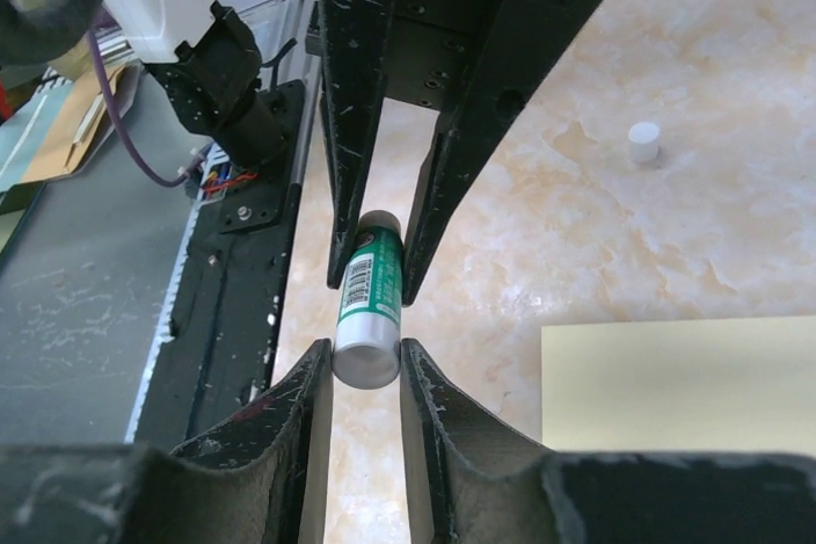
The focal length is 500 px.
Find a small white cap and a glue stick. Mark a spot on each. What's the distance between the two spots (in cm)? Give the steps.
Small white cap: at (646, 132), depth ~ 34.0 cm
Glue stick: at (369, 321), depth ~ 14.0 cm
Offset across the image ~ 21.6 cm
Depth offset = 34.0 - 14.0 = 20.0 cm
Straight-line distance = sqrt(offset across the image**2 + depth offset**2) = sqrt(21.6**2 + 20.0**2) = 29.4 cm
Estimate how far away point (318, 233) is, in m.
0.444
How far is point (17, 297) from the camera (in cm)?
57.2
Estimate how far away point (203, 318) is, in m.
0.439
